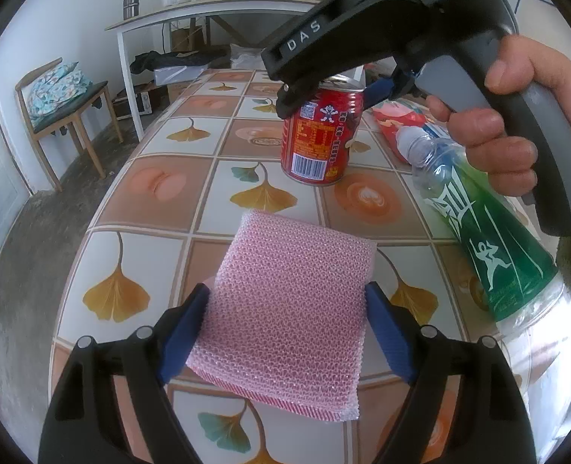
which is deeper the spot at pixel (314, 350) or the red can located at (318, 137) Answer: The red can located at (318, 137).
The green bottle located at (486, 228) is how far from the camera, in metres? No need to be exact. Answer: Around 0.12 metres.
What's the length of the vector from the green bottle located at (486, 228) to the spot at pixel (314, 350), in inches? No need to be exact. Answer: Around 6 inches.
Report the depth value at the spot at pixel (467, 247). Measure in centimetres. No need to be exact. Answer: Around 15 centimetres.
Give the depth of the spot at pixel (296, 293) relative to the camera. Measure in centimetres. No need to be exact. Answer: Around 11 centimetres.
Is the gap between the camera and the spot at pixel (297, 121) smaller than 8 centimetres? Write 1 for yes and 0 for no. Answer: 0
